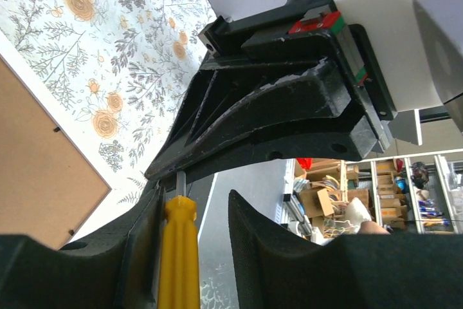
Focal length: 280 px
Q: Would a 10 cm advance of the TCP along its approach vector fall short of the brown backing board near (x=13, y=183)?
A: no
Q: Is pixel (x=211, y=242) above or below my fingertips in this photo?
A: below
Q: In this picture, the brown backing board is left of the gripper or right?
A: left
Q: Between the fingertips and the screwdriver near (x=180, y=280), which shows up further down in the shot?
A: the screwdriver near (x=180, y=280)
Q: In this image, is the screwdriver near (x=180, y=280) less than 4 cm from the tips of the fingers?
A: no
